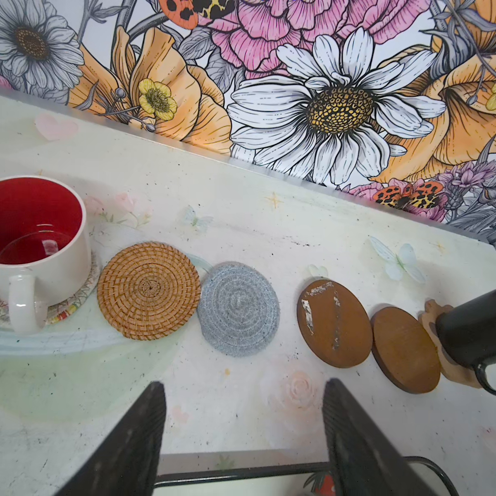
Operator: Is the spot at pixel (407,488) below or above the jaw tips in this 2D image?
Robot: Below.
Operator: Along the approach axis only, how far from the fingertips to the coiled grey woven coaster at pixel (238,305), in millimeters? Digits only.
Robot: 206
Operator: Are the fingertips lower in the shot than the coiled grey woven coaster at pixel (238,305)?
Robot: Yep.
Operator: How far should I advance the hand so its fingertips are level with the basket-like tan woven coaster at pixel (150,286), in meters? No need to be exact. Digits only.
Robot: 0.20
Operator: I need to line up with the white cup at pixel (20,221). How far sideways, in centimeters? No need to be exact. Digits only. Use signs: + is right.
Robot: -21
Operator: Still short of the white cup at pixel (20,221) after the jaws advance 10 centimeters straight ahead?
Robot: Yep.
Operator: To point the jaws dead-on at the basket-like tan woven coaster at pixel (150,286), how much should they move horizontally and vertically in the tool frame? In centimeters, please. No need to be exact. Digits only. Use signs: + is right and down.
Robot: (-10, 10)
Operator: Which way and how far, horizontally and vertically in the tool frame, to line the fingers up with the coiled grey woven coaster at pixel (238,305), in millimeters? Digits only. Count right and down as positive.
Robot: (-7, 130)
